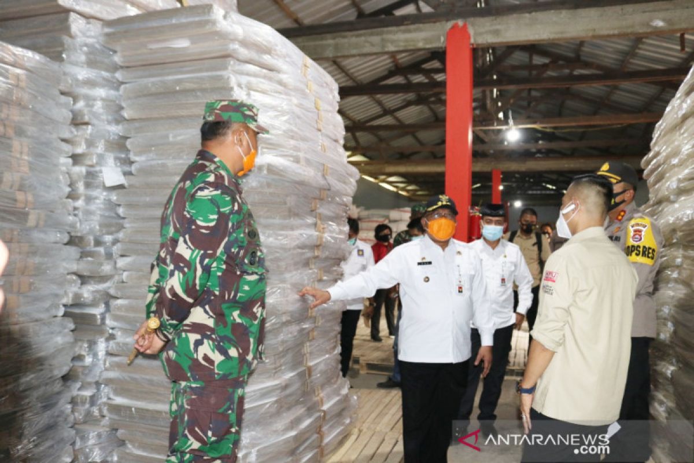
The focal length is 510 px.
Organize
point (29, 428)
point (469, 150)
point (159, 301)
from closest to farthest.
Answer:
point (159, 301) → point (29, 428) → point (469, 150)

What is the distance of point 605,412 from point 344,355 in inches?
136

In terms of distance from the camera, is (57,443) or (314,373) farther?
(314,373)

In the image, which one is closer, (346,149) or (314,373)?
(314,373)

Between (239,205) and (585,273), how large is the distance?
1427mm

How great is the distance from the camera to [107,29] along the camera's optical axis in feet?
9.47

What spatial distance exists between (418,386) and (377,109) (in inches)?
496

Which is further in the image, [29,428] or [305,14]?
[305,14]

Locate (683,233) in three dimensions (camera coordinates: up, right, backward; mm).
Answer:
(-12, 2043, -3070)

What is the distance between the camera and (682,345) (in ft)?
9.89

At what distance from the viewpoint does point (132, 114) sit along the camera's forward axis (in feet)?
9.63

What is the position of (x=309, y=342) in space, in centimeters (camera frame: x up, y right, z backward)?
(-73, -25, -332)

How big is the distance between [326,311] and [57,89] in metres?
2.12

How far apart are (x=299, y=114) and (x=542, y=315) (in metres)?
1.87

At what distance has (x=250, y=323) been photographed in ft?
7.24

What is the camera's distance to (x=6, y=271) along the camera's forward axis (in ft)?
8.25

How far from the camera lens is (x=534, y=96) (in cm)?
1434

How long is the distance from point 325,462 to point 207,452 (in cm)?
159

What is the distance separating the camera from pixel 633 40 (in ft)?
29.7

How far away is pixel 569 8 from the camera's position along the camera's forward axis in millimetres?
6562

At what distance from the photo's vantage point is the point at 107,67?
295 centimetres

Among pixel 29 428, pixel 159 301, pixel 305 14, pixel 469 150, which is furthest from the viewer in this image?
pixel 305 14

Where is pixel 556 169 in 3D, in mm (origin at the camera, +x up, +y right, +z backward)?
(1972, 6650, -16031)
